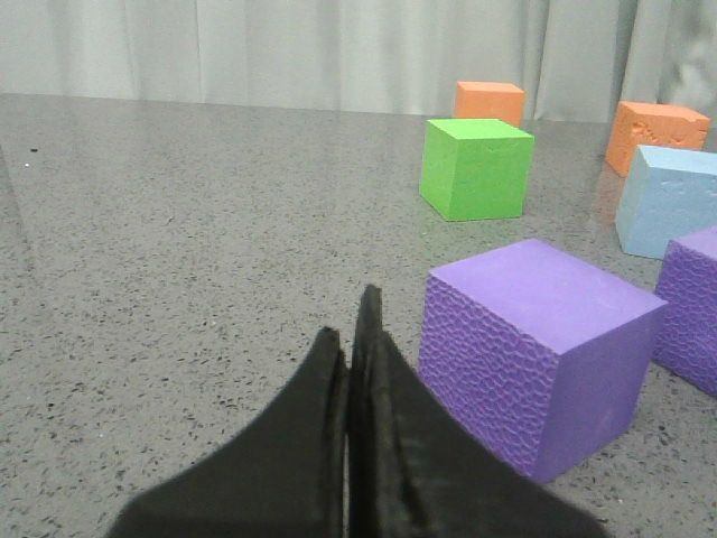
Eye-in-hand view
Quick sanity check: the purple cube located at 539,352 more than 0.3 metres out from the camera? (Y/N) N
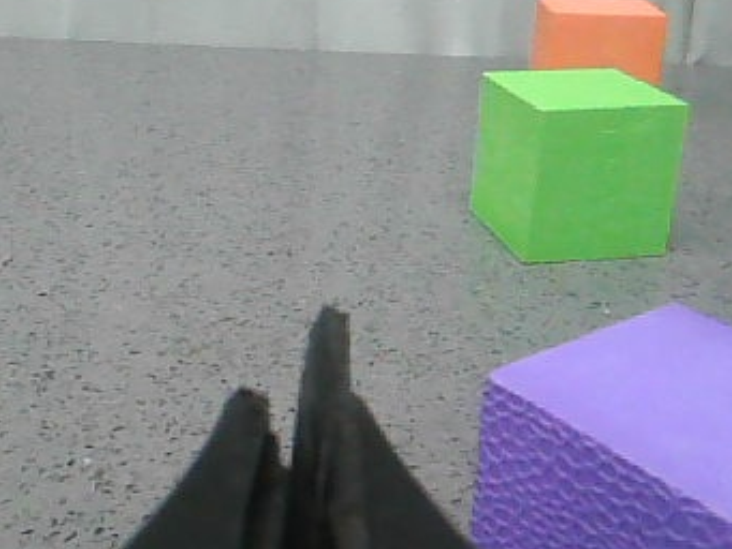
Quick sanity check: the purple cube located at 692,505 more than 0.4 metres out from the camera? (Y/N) N
